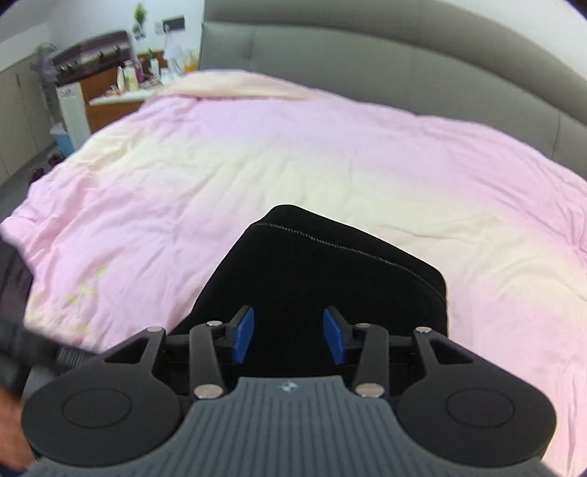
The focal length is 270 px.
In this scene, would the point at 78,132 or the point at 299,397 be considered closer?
the point at 299,397

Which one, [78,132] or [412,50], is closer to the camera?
[412,50]

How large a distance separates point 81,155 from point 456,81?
44.12 inches

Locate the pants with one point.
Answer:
(330,278)

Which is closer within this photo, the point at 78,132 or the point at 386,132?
the point at 386,132

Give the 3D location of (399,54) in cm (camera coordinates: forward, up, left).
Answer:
(72.7, 67.0, -37.6)

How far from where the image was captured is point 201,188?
1.371 feet

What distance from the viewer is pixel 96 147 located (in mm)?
498

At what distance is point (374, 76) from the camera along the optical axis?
0.791 meters

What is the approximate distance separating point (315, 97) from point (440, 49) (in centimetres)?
52.8

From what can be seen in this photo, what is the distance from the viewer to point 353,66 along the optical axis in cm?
80.5

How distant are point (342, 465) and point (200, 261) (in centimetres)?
31.0

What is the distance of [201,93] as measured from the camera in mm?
714

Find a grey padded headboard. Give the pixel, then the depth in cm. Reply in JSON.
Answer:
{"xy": [403, 55], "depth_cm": 72.3}

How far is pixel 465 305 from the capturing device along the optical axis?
29.2cm

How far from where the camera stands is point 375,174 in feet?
1.538

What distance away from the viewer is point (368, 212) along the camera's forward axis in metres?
0.398

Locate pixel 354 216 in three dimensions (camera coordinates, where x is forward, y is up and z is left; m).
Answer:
(0.391, 0.045, -0.091)

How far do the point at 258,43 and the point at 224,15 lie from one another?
269 millimetres
